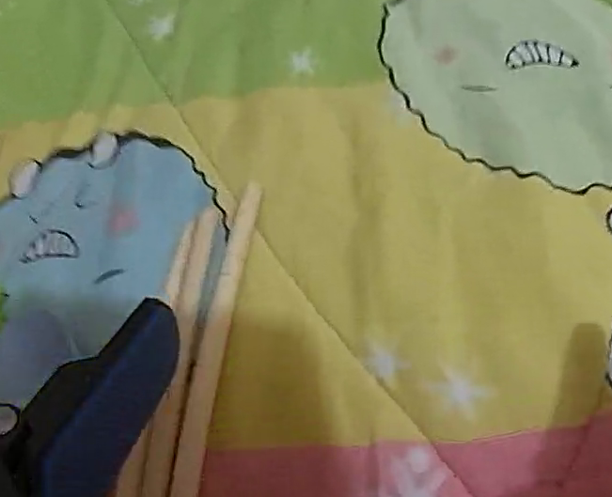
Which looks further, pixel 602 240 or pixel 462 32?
pixel 462 32

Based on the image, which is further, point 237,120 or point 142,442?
point 237,120

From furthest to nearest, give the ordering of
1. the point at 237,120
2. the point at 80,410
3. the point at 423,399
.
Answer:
the point at 237,120 > the point at 423,399 > the point at 80,410

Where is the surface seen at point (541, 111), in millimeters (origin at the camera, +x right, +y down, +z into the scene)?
(75, -43, 170)

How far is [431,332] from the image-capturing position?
0.458 feet

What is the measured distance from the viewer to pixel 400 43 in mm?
193

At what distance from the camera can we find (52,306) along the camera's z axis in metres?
0.157

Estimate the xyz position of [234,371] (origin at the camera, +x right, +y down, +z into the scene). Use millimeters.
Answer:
(-18, 31, 142)

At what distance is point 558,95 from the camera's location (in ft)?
0.565

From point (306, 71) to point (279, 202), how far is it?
2.13 inches

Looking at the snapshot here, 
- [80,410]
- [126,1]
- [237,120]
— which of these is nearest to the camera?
[80,410]

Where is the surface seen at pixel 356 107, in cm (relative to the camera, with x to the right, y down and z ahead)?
(1.6, -4.5, 18.0)

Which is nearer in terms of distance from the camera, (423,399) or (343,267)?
(423,399)

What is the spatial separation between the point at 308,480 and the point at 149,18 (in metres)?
0.191

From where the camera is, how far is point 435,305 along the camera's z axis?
0.143 m

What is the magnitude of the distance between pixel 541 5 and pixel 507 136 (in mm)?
73

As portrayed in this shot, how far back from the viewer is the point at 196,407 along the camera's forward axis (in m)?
0.137

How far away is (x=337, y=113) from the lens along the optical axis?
180 mm

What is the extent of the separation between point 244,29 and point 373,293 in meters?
0.122

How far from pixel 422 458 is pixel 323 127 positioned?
0.103 m

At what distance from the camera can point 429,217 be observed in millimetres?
156

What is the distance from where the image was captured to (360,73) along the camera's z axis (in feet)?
0.616

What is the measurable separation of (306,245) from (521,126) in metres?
0.076
